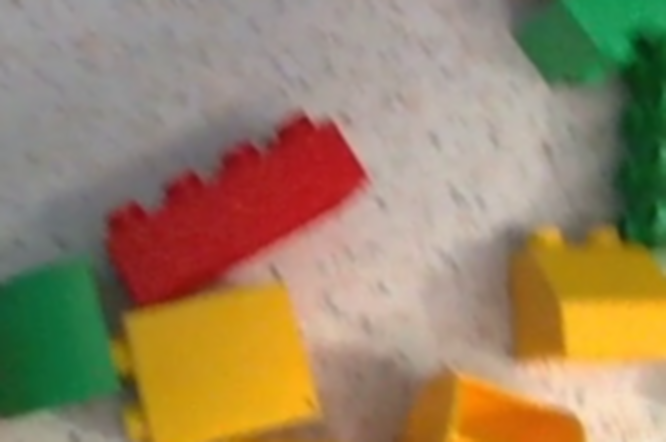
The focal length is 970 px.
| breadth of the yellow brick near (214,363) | 39 mm. |
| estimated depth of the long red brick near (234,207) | 231 mm. |
